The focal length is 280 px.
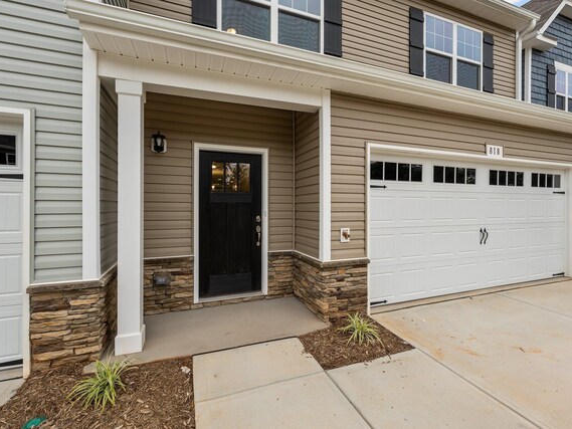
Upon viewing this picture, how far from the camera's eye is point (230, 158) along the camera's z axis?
3.98 metres

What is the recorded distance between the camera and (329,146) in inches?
135

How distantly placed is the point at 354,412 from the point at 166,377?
4.94 feet

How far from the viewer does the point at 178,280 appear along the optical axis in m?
3.70

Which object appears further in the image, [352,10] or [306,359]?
[352,10]

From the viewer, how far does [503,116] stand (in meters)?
4.26

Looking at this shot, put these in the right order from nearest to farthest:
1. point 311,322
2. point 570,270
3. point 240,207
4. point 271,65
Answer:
1. point 271,65
2. point 311,322
3. point 240,207
4. point 570,270

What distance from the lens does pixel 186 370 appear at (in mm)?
2441

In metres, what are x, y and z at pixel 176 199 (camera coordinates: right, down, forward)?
(-1.44, -0.20, 3.69)

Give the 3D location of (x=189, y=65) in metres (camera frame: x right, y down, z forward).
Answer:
(-0.96, -1.48, 2.80)

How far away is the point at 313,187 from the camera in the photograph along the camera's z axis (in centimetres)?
366

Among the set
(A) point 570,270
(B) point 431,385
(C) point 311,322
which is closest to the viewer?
(B) point 431,385

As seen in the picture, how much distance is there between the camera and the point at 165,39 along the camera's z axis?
2480 mm

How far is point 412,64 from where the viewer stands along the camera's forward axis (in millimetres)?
4343

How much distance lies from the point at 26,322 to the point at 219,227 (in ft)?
7.04

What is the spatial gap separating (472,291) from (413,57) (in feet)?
12.5

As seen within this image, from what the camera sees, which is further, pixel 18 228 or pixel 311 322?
pixel 311 322

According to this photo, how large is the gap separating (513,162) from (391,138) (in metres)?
2.53

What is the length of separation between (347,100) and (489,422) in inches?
129

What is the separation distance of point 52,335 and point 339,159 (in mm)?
3344

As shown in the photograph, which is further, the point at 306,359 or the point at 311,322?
the point at 311,322

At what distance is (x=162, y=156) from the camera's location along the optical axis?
11.9 feet

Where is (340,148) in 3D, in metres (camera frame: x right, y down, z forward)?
(0.67, -0.82, 3.49)
